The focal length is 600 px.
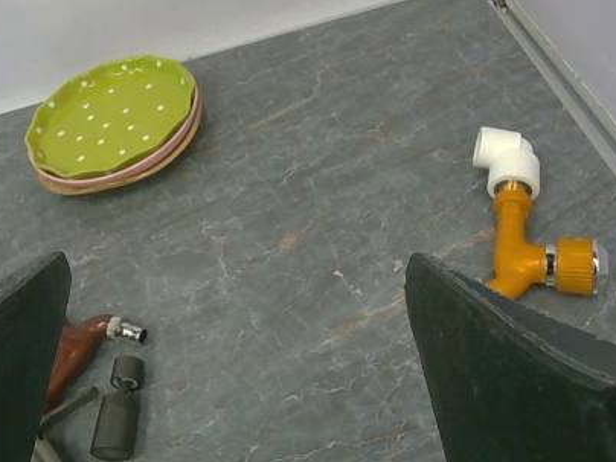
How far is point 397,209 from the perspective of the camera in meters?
0.52

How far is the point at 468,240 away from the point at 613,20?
0.23 m

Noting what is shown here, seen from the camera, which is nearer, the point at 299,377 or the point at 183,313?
the point at 299,377

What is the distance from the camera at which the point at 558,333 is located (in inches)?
3.90

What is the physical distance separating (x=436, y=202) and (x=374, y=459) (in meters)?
0.22

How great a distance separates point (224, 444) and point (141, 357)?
0.346 ft

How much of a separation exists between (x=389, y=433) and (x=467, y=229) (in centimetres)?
17.6

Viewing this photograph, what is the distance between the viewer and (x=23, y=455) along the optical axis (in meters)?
0.12

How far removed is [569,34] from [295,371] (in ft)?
1.40

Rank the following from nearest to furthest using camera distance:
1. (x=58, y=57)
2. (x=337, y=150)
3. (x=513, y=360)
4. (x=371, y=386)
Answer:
1. (x=513, y=360)
2. (x=371, y=386)
3. (x=337, y=150)
4. (x=58, y=57)

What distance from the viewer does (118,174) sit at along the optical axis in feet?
1.86

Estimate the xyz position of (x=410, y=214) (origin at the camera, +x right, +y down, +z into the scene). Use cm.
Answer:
(8.5, -1.5, 51.4)

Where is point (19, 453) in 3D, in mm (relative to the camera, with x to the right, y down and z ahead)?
(-57, 44, 115)

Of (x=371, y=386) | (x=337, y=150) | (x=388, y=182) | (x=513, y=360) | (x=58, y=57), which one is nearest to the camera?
(x=513, y=360)

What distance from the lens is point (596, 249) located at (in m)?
0.42

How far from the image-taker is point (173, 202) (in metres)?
0.58

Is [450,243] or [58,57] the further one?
[58,57]

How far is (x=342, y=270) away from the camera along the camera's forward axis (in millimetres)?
491

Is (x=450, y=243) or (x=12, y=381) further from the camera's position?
(x=450, y=243)

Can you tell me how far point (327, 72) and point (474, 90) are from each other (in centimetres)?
16.2

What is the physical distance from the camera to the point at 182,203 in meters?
0.58

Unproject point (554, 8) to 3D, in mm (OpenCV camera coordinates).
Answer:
(252, -229, 621)

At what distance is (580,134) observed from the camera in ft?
1.74
